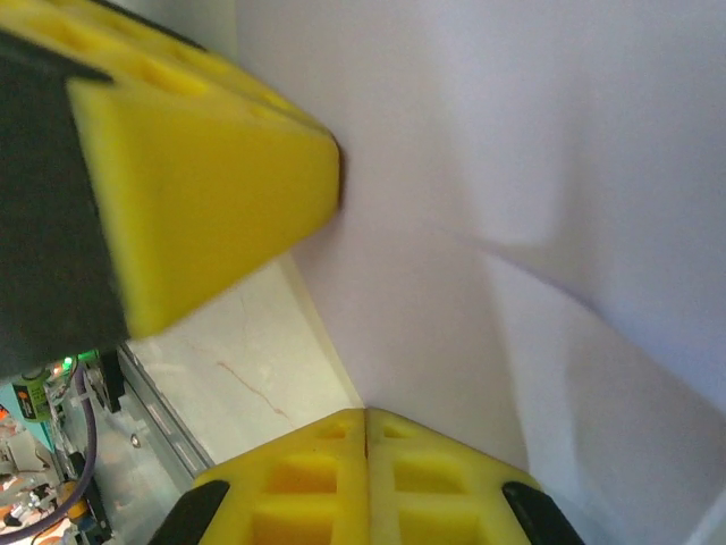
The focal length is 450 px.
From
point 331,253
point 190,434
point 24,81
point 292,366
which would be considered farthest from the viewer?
point 190,434

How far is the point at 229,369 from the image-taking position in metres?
0.145

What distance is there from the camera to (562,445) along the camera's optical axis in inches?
2.45

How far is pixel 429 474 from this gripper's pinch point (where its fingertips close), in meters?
0.024

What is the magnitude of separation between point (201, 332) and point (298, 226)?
0.096 m

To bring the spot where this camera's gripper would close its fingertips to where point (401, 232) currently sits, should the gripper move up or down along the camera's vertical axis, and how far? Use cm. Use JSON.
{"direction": "up", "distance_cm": 4.0}

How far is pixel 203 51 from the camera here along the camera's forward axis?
0.087 meters

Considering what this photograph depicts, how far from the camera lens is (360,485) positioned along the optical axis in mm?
63

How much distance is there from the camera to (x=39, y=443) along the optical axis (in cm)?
108.1

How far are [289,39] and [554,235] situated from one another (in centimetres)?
5.8

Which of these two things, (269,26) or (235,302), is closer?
(269,26)

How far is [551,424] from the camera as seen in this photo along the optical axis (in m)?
0.062

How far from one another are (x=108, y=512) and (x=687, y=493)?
0.808 meters

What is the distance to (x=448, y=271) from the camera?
68mm

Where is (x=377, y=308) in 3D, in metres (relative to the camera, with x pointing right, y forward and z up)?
(0.003, 0.083, -0.007)

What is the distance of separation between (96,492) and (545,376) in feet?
2.569

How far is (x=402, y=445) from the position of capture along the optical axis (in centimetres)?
7.4

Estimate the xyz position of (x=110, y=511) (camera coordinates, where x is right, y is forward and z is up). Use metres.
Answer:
(-0.364, 0.642, -0.348)

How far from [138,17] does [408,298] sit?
0.247ft

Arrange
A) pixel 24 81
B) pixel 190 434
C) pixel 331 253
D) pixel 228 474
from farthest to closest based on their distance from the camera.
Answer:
pixel 190 434, pixel 331 253, pixel 228 474, pixel 24 81

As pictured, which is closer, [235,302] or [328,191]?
[328,191]

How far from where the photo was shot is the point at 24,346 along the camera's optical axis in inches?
2.42

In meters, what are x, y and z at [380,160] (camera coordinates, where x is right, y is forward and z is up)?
(0.003, 0.072, 0.018)

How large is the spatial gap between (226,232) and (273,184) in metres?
0.010

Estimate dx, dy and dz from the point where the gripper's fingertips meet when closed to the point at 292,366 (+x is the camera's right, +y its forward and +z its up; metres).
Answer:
(-0.019, 0.020, 0.010)

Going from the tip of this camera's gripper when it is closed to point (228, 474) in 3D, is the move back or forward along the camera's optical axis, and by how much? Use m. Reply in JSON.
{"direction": "back", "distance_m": 0.028}

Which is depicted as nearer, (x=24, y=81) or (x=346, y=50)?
(x=24, y=81)
